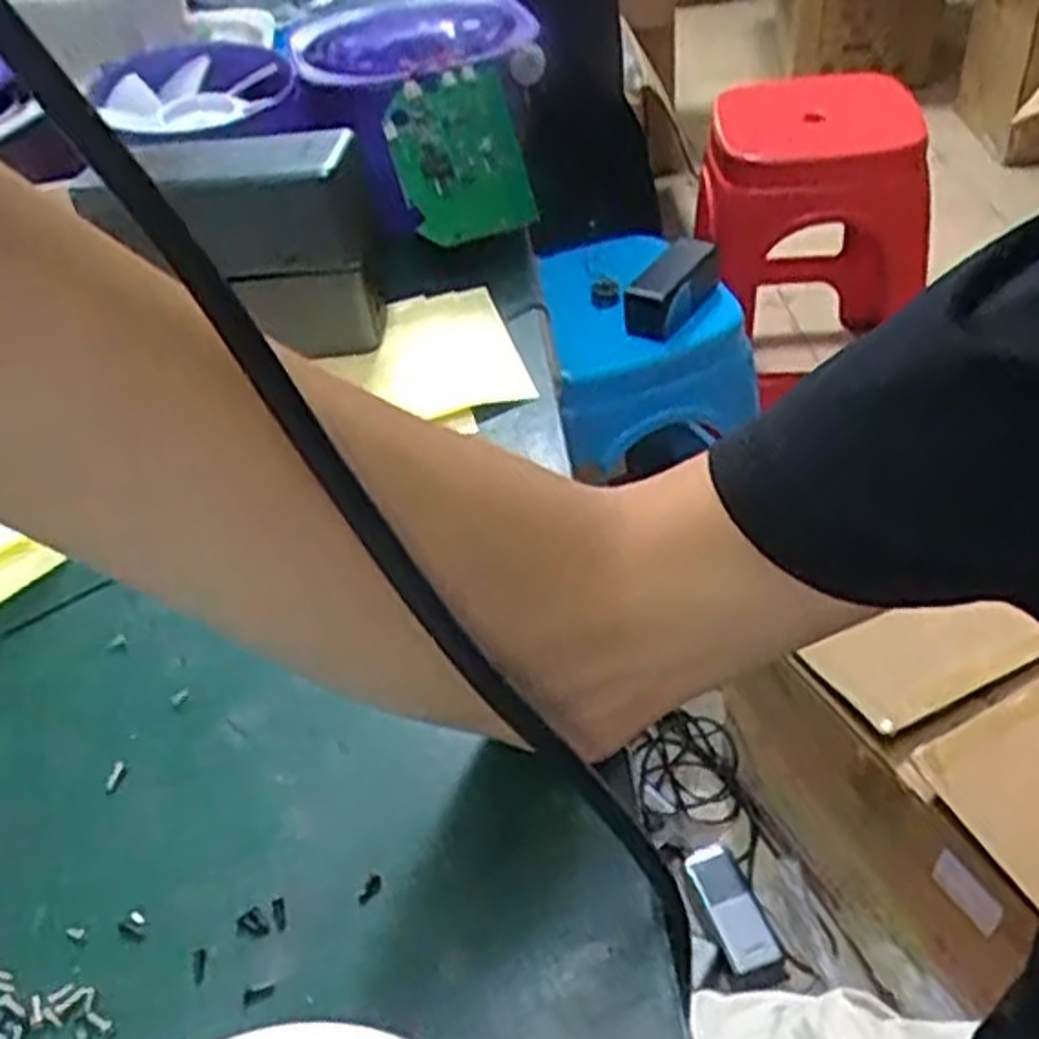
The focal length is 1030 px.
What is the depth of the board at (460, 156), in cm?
56.1
